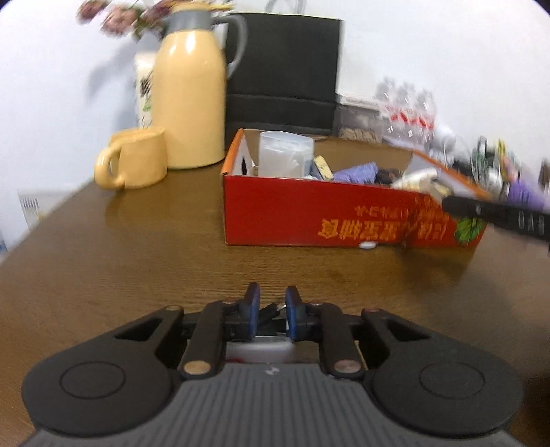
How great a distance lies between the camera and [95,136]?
0.62m

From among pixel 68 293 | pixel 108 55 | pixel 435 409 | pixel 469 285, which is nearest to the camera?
pixel 435 409

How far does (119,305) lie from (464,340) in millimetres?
272

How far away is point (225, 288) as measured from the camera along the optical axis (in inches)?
7.60

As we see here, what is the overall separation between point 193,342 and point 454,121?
873 millimetres

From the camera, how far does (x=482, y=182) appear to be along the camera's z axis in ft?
1.89

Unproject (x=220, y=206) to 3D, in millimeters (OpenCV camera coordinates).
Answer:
(-65, -29, 311)

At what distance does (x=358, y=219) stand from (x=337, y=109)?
0.38 metres

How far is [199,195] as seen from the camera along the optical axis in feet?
1.10

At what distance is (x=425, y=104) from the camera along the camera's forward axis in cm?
55.9

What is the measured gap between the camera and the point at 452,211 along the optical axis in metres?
0.17

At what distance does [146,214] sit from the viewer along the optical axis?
0.28 metres

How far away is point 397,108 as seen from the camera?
21.97 inches

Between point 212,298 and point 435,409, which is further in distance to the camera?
point 212,298

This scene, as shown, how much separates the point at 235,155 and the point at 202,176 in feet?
0.48

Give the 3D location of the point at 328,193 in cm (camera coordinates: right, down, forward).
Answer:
(4.7, -3.1, 21.4)

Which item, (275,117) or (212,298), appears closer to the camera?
(212,298)
